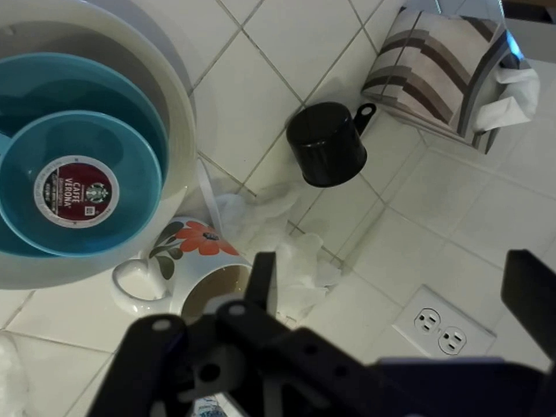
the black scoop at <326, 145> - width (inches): 3.2
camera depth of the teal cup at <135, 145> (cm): 31.6
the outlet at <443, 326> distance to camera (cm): 53.8
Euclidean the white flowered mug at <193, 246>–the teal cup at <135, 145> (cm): 10.7
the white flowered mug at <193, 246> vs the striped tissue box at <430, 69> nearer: white flowered mug
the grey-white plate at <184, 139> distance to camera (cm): 39.6
